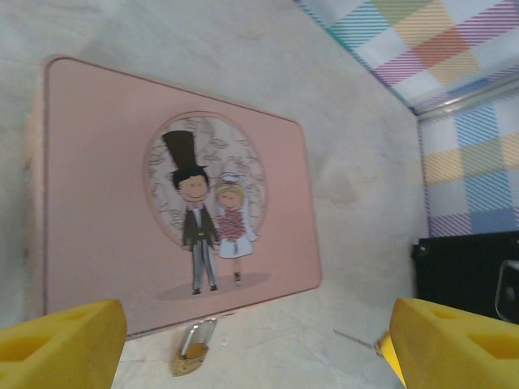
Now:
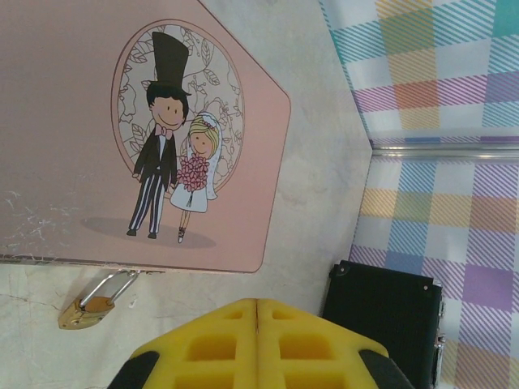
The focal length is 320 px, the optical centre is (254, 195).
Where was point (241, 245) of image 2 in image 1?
[295, 268]
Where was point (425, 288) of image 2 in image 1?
[518, 242]
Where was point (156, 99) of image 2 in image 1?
[180, 183]
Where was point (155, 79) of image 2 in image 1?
[175, 168]
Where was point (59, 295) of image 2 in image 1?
[165, 350]
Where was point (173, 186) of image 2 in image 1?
[218, 243]
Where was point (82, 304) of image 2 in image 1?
[182, 354]
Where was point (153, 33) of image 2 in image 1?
[163, 136]
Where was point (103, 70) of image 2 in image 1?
[136, 183]
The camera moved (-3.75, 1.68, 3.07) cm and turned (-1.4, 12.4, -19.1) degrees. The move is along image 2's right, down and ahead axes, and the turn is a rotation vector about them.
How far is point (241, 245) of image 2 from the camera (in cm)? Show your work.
Match in image 1: (295, 268)
Lens distortion: small
With the camera's turn undone = (295, 268) rotated by (1.4, -12.4, 19.1) degrees = (202, 258)
Parallax in x = 202 - 241 = -39 px
Pixels from centre = 202 - 254 = -52 px
Depth = (focal length * move right - pixels from centre * move ahead) / parallax = (320 * (-3.75) - (-52) * 3.07) / (-39) = (-1200 - (-159.64)) / (-39) = -1040.36 / (-39) = 26.7 cm
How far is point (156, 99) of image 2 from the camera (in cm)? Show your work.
Match in image 1: (180, 183)
Lens distortion: small
With the camera's turn undone = (180, 183) rotated by (1.4, -12.4, 19.1) degrees = (113, 137)
Parallax in x = 113 - 156 = -43 px
Pixels from centre = 113 - 254 = -141 px
Depth = (focal length * move right - pixels from centre * move ahead) / parallax = (320 * (-3.75) - (-141) * 3.07) / (-43) = (-1200 - (-432.87)) / (-43) = -767.13 / (-43) = 17.8 cm
